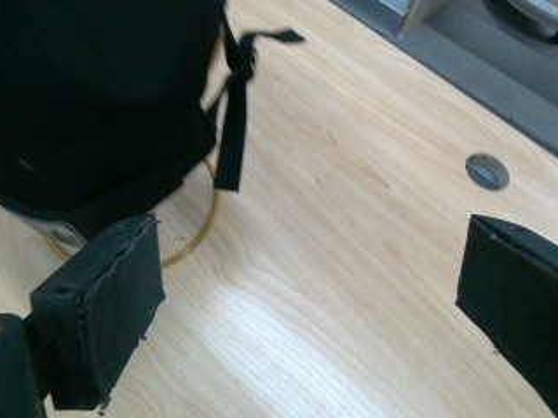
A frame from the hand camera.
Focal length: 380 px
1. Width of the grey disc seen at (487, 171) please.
The true width of the grey disc seen at (487, 171) is 4.6 cm.
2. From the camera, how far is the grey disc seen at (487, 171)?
The z-distance from the camera to the grey disc seen at (487, 171) is 41.4 cm.
